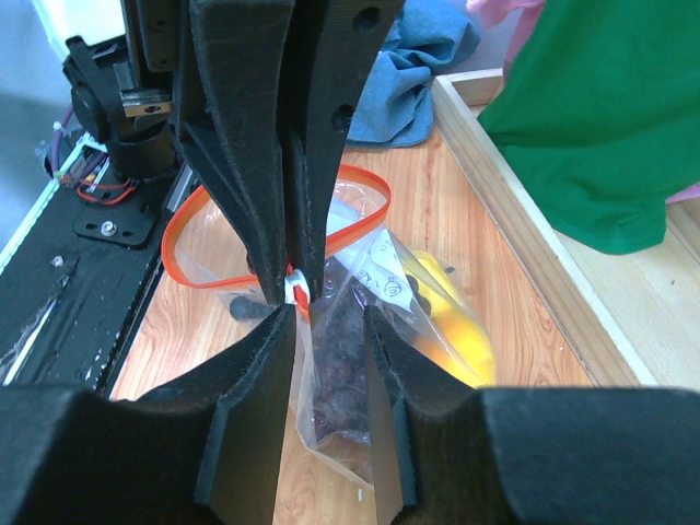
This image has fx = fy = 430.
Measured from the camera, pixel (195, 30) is 3.6 in away.
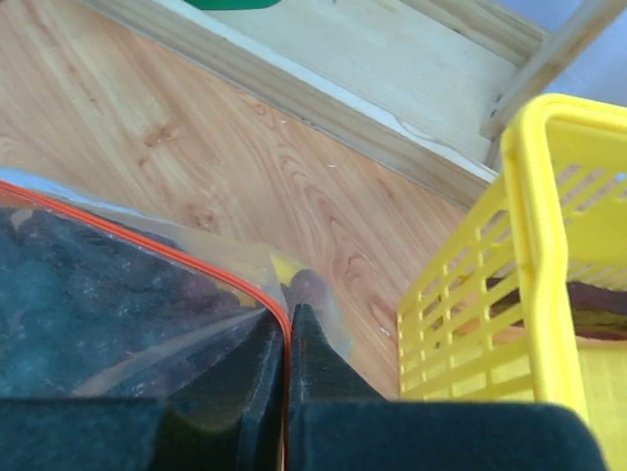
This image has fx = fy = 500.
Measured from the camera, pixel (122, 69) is 18.2 in away.
